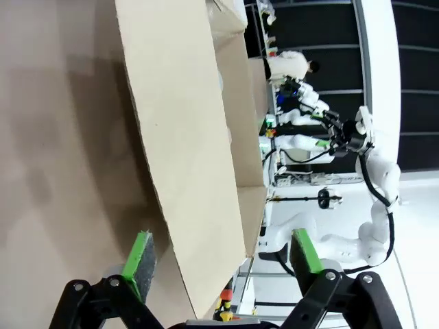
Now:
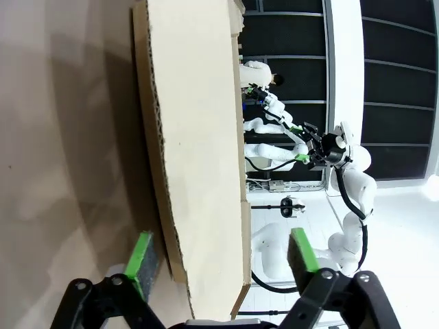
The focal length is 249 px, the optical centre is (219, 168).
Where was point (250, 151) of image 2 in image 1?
[286, 143]
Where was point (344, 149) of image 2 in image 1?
[365, 134]
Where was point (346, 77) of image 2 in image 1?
[381, 64]
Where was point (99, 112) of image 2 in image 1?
[109, 108]
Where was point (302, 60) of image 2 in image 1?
[337, 49]
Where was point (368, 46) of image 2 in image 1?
[400, 31]
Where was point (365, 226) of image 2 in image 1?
[391, 214]
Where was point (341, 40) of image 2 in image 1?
[374, 27]
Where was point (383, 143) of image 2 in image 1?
[424, 132]
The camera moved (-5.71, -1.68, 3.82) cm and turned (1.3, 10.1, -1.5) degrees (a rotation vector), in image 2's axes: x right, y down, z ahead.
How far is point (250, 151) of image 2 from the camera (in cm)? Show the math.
Match in image 1: (286, 143)
Lens distortion: small
Without the rotation = (286, 143) rotated by (-1.3, -10.1, 1.5) degrees = (241, 151)
Shift in x = 241 - 250 = -9 px, too small to triangulate
Depth ≈ 207.1 cm
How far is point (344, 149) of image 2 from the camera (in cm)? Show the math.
Match in image 1: (365, 134)
Lens distortion: too large to triangulate
Depth ≈ 68.2 cm
